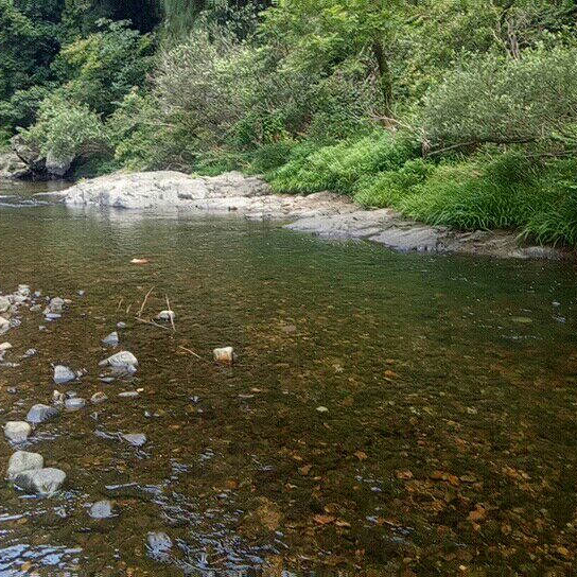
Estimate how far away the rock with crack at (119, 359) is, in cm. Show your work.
Endpoints: (100, 361), (138, 364)
Actual size: about 37.0 cm
Size in pixels = sqrt((138 - 100)^2 + (364 - 361)^2) = 38 px
Focal length: about 590 px
Depth = focal length * actual size / size in pixels = 590 * 37.0 / 38 = 574.5 cm
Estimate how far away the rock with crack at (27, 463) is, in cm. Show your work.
Endpoints: (6, 474), (44, 458)
Actual size: about 26.8 cm
Size in pixels = sqrt((44 - 6)^2 + (474 - 458)^2) = 41 px
Depth = focal length * actual size / size in pixels = 590 * 26.8 / 41 = 385.7 cm
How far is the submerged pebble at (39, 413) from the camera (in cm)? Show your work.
Endpoints: (26, 413), (56, 415)
Actual size: about 23.3 cm
Size in pixels = sqrt((56 - 26)^2 + (415 - 413)^2) = 30 px
Depth = focal length * actual size / size in pixels = 590 * 23.3 / 30 = 458.2 cm
